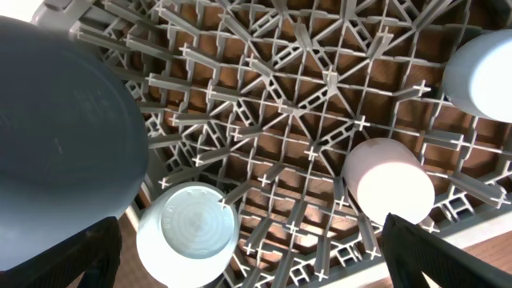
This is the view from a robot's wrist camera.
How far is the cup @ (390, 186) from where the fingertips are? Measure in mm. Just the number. 157
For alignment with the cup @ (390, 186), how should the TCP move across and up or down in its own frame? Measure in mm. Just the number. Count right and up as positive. (109, -47)
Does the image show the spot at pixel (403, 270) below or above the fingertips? below
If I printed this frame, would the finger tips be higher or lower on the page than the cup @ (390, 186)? lower
